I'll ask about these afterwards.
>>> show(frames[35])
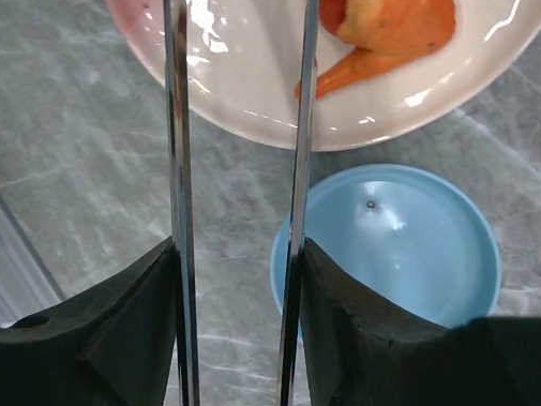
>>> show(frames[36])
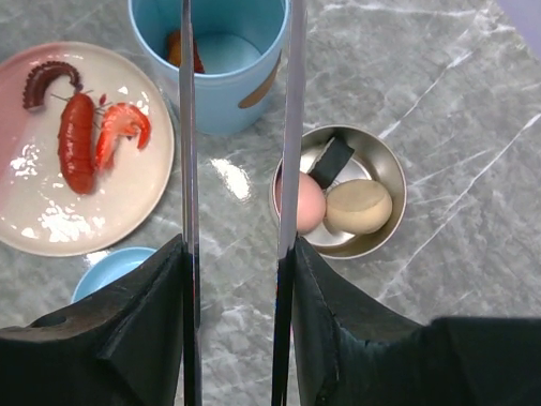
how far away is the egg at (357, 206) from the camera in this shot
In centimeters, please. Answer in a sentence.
In camera coordinates, the egg at (357, 206) has a depth of 37.0 cm.

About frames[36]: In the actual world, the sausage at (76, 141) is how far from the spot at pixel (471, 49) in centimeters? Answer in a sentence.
A string stretched from the sausage at (76, 141) to the spot at pixel (471, 49) would measure 41.2 cm.

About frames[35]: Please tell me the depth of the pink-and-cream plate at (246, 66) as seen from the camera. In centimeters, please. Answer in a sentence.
By my estimate, the pink-and-cream plate at (246, 66) is 20.6 cm from the camera.

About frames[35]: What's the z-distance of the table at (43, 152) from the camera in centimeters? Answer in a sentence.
Seen from the camera, the table at (43, 152) lies at a depth of 25.2 cm.

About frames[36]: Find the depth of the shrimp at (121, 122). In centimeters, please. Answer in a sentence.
By my estimate, the shrimp at (121, 122) is 39.6 cm from the camera.

